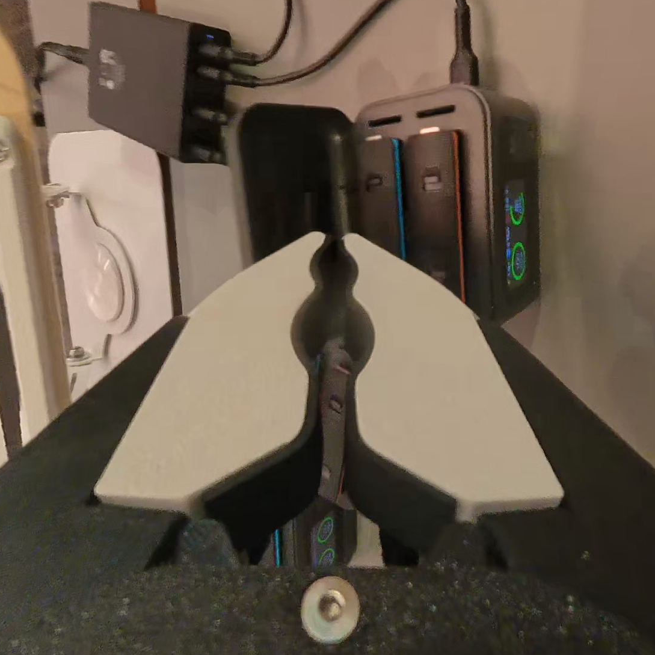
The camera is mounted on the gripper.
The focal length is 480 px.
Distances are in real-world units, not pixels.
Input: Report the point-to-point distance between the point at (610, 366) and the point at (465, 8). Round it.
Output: roughly 5 inches
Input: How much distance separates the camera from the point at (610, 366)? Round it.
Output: roughly 7 inches
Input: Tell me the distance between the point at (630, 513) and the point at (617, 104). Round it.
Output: roughly 5 inches
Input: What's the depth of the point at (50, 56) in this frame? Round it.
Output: roughly 14 inches
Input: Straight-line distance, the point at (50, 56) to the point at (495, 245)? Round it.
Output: roughly 16 inches
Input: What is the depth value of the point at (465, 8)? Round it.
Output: roughly 6 inches
